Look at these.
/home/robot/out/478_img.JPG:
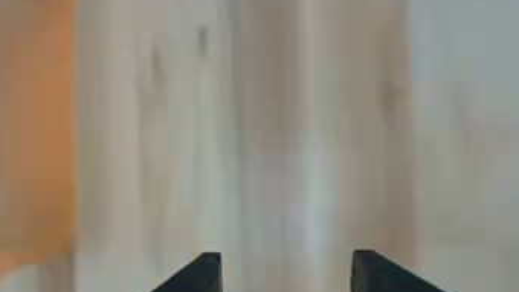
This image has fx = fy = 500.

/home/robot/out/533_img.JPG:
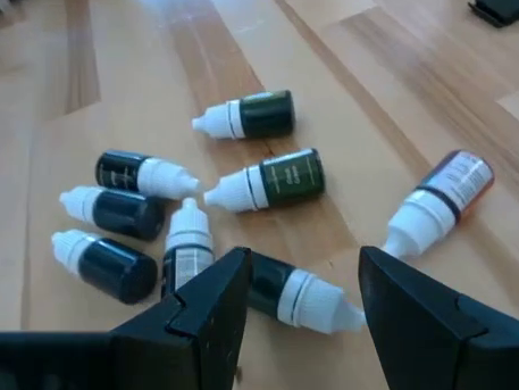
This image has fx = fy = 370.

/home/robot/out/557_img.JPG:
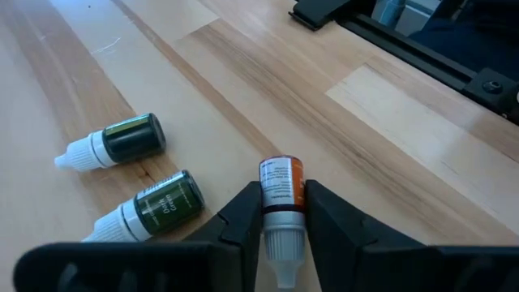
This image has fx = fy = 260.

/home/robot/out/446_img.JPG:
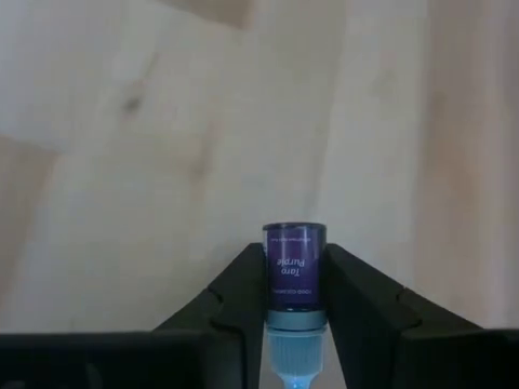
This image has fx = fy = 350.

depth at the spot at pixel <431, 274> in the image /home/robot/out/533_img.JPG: 0.122 m.
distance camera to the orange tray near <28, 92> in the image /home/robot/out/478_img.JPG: 0.232 m.
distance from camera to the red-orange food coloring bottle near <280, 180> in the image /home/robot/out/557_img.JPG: 0.100 m.
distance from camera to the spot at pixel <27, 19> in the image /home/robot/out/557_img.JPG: 0.200 m.
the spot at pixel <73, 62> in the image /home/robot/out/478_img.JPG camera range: 0.268 m.
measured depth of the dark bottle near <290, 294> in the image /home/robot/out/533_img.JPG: 0.112 m.
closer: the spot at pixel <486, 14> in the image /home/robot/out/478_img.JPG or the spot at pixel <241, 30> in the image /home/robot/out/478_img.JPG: The spot at pixel <486, 14> in the image /home/robot/out/478_img.JPG.
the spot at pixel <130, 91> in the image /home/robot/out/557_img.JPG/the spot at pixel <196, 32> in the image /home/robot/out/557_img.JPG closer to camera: The spot at pixel <130, 91> in the image /home/robot/out/557_img.JPG.
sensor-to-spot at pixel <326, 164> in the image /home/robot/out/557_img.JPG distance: 0.124 m.
